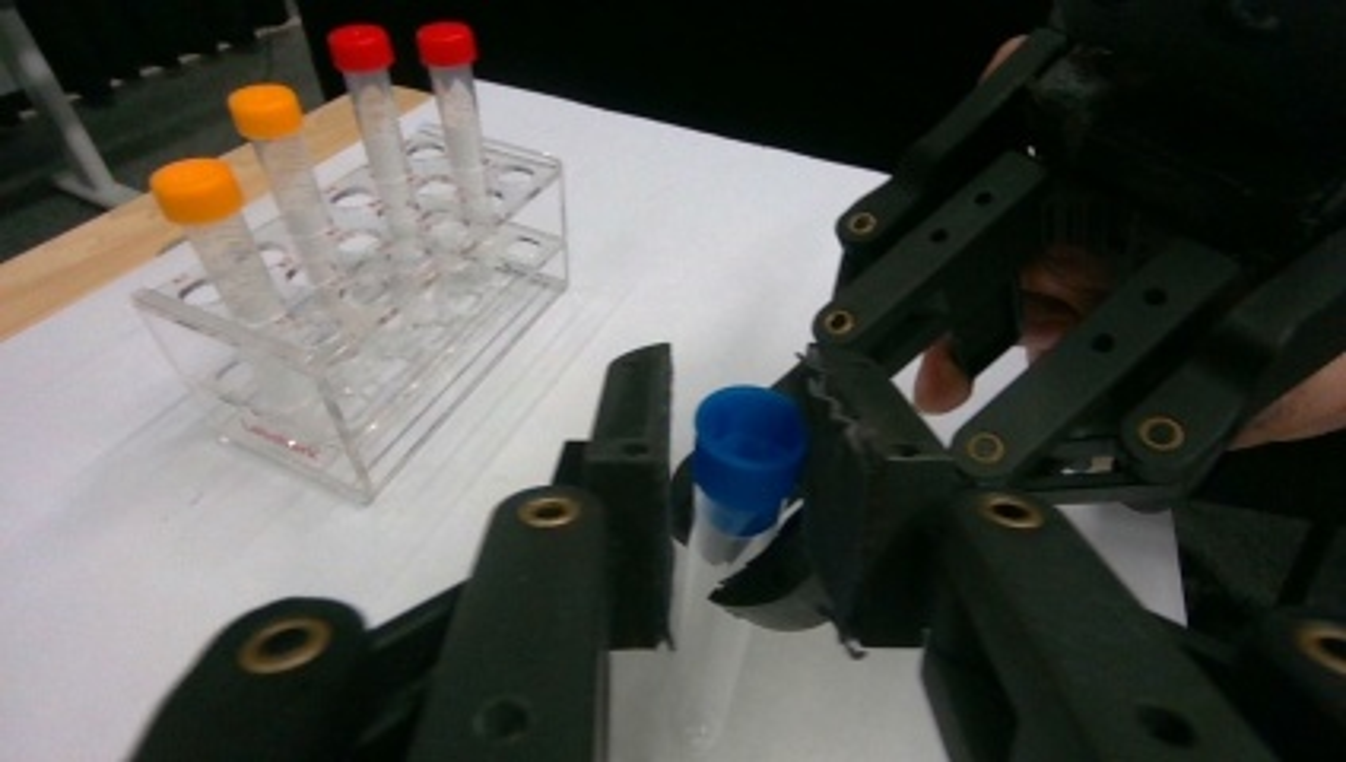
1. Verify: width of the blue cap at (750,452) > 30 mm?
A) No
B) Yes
A
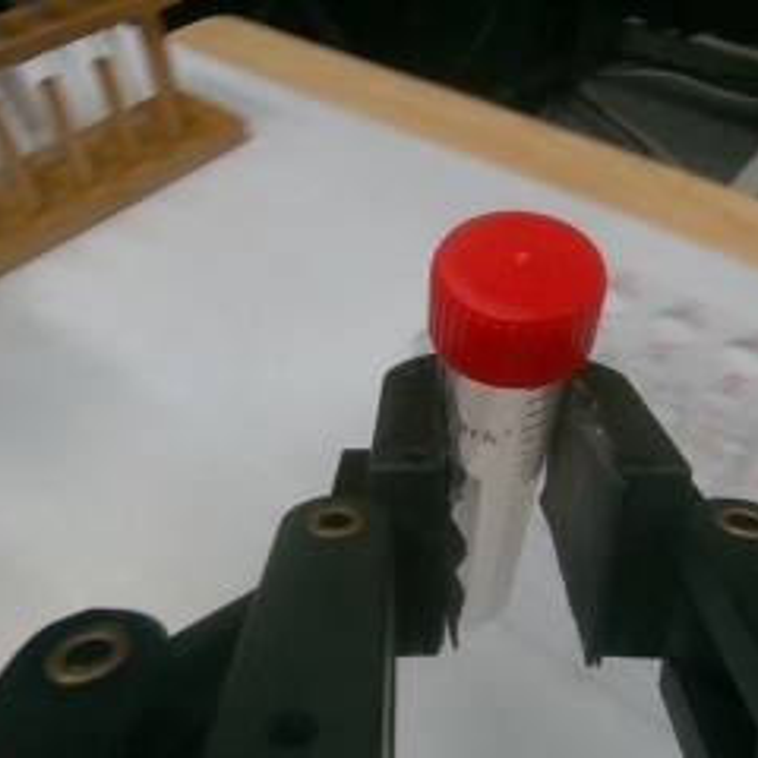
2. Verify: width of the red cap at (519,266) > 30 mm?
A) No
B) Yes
A
